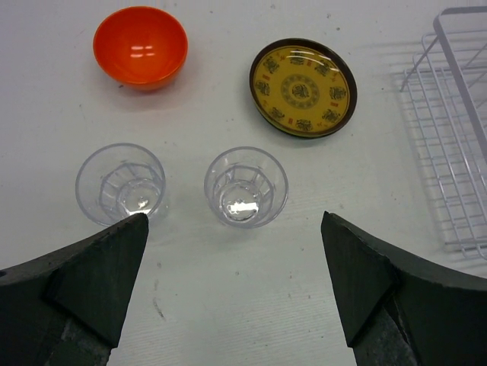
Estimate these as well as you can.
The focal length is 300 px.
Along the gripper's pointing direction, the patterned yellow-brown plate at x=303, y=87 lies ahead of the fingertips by 296 millimetres.
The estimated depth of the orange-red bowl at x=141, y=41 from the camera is 388 millimetres.
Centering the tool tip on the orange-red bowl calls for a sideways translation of 131 millimetres left.
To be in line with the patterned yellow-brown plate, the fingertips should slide 87 millimetres right.
